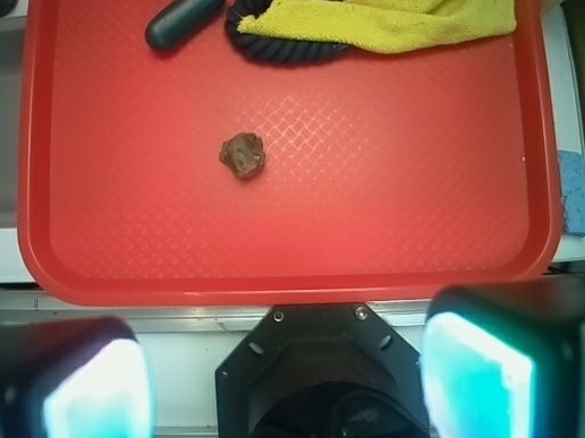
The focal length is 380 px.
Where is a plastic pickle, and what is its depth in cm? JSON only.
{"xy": [185, 15], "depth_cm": 27.8}
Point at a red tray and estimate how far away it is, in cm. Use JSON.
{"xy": [400, 239], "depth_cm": 28.7}
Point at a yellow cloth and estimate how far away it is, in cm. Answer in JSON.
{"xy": [400, 19], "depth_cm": 27.6}
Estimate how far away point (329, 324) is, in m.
0.270
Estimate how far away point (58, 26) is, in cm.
29.1
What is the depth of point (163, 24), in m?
0.276
